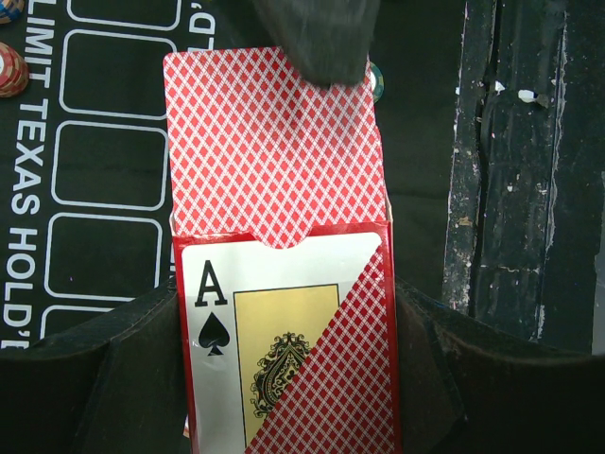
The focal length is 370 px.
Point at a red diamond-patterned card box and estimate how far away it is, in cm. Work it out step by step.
Position in the image: (280, 221)
Edges: (175, 258), (390, 247)
Span in the image = sqrt((390 - 175)**2 + (258 - 247)**2) = 215 px
Physical span ~ 6.3 cm
Distance from the camera = focal length * physical span / span in the image = 370 * 6.3 / 215 = 10.8 cm
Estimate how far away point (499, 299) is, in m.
0.351
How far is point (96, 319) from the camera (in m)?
0.086
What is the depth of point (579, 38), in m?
0.356
